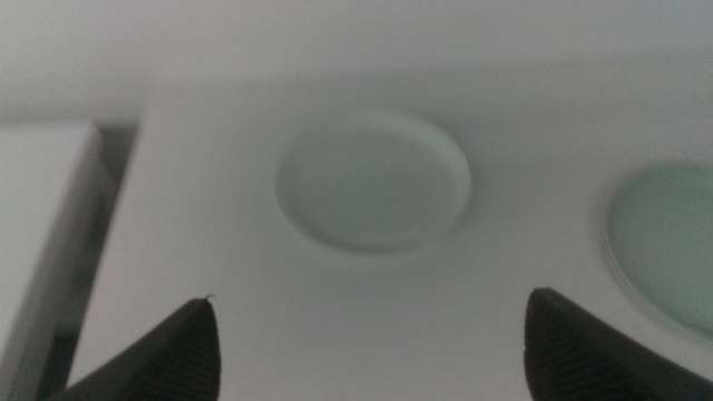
[request] gripper pushed 30 cm where it points... still short of the white bowl seen at (374, 178)? True or false?
[reply] True
[request] Are you pointing at the white bowl seen at (374, 178) closely enough that the miss is under 4.2 cm? True or false?
[reply] False
[request] Distance, please: fingertips to the green bowl seen at (667, 251). [cm] Reply in plain English.
[reply] The straight-line distance between the gripper tips and the green bowl seen at (667, 251) is 39.7 cm.
